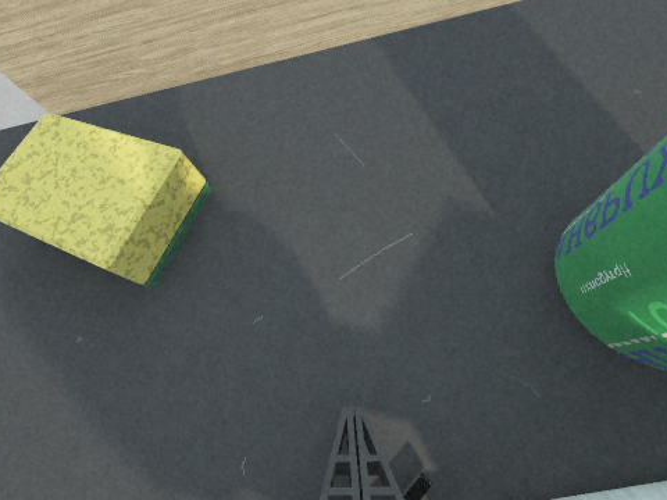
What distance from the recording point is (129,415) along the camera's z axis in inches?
5.58

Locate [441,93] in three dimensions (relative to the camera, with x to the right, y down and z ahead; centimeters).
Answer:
(5.6, -8.3, 18.2)

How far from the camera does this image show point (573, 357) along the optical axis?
0.419ft

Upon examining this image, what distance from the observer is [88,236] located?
0.140 meters

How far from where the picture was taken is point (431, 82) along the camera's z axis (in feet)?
0.609

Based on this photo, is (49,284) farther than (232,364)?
Yes

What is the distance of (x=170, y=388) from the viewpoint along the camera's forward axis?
0.144m

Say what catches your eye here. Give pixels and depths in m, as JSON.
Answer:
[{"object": "sponge", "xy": [97, 196], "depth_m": 0.147}]

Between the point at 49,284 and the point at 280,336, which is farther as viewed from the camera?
the point at 49,284

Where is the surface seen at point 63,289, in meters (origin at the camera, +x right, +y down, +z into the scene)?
(-0.140, 0.021, 0.171)

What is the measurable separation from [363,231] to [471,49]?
0.123 m

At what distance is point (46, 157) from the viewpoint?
162 millimetres

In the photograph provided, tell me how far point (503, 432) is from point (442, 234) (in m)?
0.078

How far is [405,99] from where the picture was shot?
0.604 feet

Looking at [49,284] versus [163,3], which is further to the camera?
[163,3]

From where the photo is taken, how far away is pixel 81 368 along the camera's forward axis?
15.3 cm

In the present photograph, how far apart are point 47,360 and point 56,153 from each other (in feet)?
0.330

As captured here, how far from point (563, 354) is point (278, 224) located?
0.128 m
